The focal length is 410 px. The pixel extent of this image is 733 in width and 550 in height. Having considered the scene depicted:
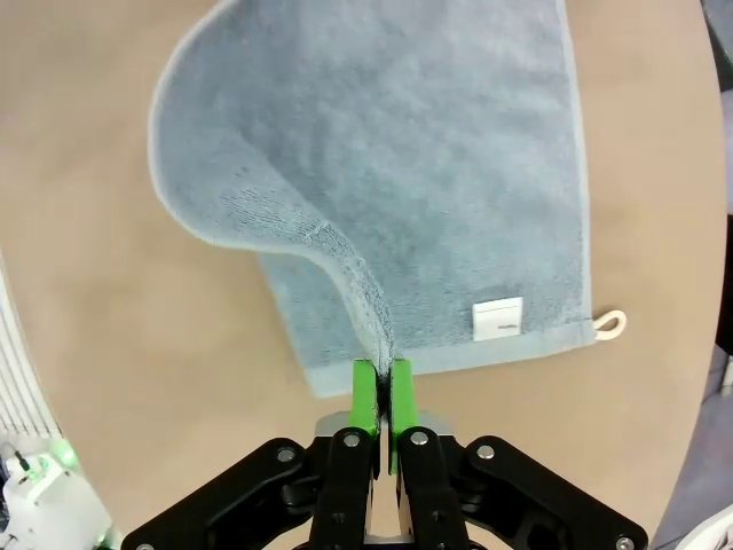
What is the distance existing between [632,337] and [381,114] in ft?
0.796

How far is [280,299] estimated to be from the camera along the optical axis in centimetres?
25.8

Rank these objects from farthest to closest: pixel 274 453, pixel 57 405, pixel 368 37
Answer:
pixel 57 405 > pixel 368 37 > pixel 274 453

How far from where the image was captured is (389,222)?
0.805ft

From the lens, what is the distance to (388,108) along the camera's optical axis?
229 mm

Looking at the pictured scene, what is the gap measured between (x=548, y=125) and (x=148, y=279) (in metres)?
0.280

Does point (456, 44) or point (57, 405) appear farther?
point (57, 405)

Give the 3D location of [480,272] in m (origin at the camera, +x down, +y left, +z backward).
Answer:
(-0.006, -0.071, -0.254)

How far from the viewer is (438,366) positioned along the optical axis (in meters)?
0.270

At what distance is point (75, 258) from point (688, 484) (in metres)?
2.370

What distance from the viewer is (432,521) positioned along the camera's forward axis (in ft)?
0.245

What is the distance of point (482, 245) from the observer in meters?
0.249

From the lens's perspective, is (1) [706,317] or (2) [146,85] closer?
(2) [146,85]

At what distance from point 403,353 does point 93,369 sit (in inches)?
9.50

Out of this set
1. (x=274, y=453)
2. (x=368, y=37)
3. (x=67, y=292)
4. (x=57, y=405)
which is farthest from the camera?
(x=57, y=405)

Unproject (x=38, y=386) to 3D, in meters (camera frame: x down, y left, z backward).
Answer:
(0.145, 0.457, -0.432)

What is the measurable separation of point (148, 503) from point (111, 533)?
31.3cm

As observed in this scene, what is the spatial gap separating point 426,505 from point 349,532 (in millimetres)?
18

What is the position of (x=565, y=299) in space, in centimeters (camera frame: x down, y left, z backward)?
(1.2, -13.4, -26.0)

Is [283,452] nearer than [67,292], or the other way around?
[283,452]

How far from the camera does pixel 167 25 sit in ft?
0.693

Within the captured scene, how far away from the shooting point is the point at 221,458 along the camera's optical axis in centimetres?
29.2

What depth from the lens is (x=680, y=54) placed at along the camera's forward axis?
0.213m
